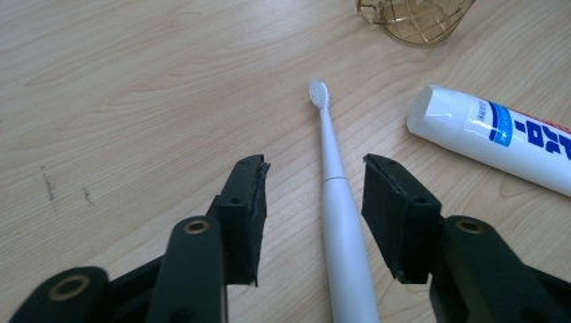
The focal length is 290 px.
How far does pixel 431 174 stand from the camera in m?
0.21

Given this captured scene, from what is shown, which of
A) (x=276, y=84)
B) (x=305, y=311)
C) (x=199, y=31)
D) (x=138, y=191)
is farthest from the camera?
(x=199, y=31)

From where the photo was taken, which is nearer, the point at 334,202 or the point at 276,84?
the point at 334,202

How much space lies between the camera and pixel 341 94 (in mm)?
240

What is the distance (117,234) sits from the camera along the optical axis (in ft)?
0.63

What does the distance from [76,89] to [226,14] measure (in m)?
0.14

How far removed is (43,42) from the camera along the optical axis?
255 mm

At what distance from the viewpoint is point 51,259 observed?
18.4 cm

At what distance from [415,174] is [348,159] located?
5.0 cm

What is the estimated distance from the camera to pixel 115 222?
0.19 m

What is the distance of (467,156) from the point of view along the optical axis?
21.9 cm

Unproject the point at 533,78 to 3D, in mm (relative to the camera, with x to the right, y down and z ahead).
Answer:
(215, -72, 251)

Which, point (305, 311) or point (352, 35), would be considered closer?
point (305, 311)

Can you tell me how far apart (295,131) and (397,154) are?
0.08 metres

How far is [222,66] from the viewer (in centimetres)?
24.9

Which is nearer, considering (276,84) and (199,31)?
(276,84)

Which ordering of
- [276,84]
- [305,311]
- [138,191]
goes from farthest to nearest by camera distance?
1. [276,84]
2. [138,191]
3. [305,311]

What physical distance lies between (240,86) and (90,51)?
13.7 cm

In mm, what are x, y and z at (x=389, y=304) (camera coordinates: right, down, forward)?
(64, 88, 178)

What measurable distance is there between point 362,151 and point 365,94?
0.05 m

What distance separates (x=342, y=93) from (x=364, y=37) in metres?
0.07

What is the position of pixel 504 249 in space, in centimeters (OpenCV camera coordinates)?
(4.6, 1.8, 6.1)

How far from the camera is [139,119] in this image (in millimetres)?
226
